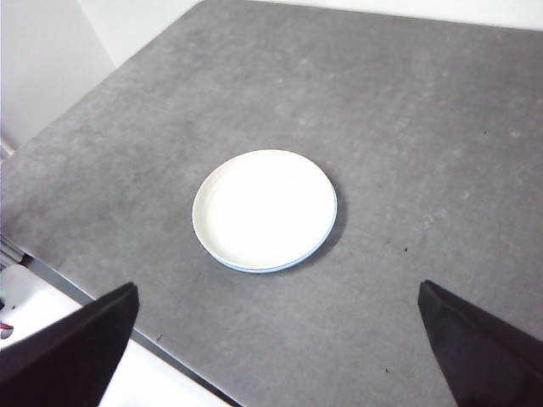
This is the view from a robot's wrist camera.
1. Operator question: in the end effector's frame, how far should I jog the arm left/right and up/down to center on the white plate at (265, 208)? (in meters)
Left by 0.019 m / down by 0.139 m.
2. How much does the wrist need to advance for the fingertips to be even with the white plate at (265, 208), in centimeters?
41.6 cm.
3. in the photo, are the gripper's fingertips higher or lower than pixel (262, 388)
Higher.
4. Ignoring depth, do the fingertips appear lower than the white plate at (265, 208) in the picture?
Yes.
